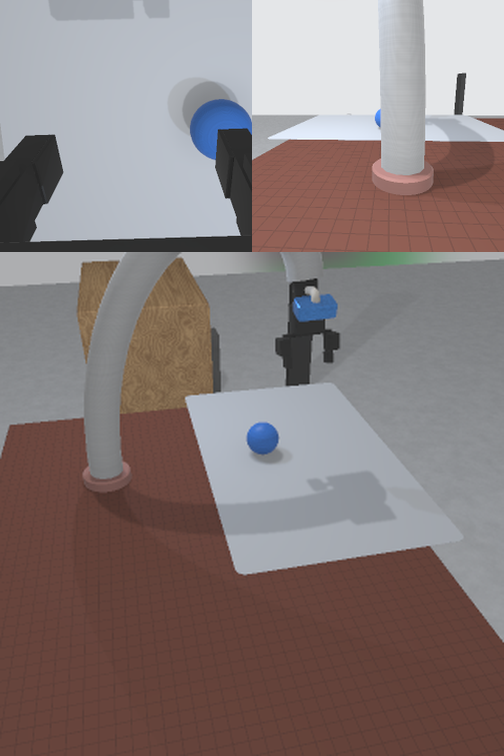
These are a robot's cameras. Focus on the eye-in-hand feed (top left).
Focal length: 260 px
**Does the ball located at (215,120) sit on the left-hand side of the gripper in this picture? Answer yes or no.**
no

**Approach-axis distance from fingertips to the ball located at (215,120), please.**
approx. 13.2 cm

